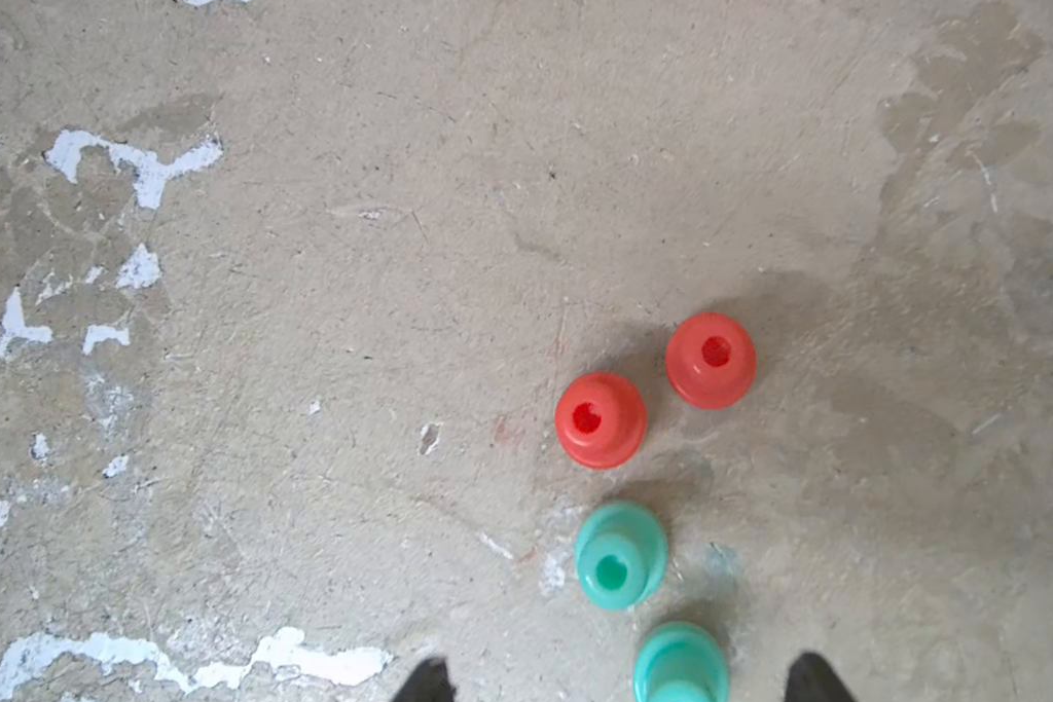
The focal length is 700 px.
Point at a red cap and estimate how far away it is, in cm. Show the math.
Location: (712, 353)
Edge pixels: (678, 328), (744, 394)
Span in pixels = sqrt((744 - 678)^2 + (394 - 328)^2) = 93 px
Physical span ≈ 2.4 cm
Distance from the camera = focal length * physical span / span in pixels = 700 * 2.4 / 93 = 18.1 cm
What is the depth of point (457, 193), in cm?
22.5
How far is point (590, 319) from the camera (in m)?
0.22
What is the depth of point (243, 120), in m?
0.23
